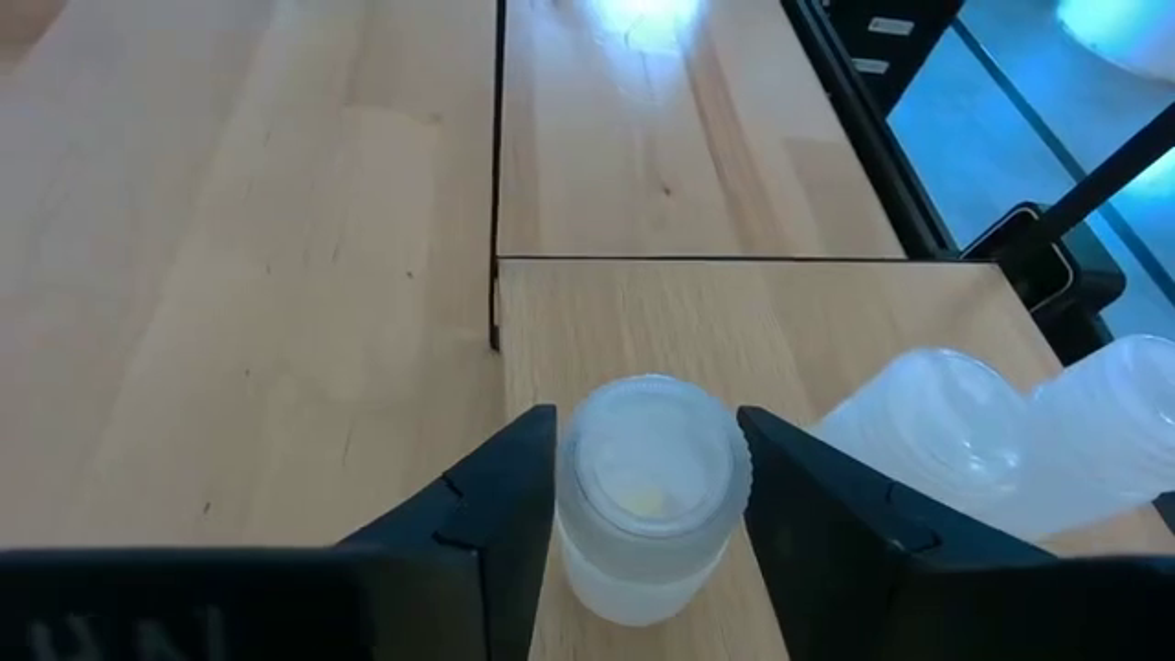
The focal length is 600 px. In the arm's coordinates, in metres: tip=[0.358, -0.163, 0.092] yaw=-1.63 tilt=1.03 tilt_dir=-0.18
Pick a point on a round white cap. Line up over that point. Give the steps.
Round white cap: at (641, 487)
Where the gripper would land: (647, 439)
Error right in the picture: about -0.002 m
Error up in the picture: about -0.012 m
Picture right, in the arm's axes = (cos(yaw), sin(yaw)) = (cos(-1.63), sin(-1.63)) = (-0.059, -0.998)
Picture up, in the arm's axes = (-sin(yaw), cos(yaw)) = (0.998, -0.059)
Move = error right * picture right + error up * picture up = -0.002 * (-0.059, -0.998) + (-0.012) * (0.998, -0.059) = (-0.012, 0.003) m
Goal = tip + move = (0.358, -0.163) + (-0.012, 0.003) = (0.346, -0.160) m
Length of the move = sqrt((-0.012)^2 + 0.003^2) = 0.012 m
Lined up already (within 0.02 m)? 0.012 < 0.02, so yes
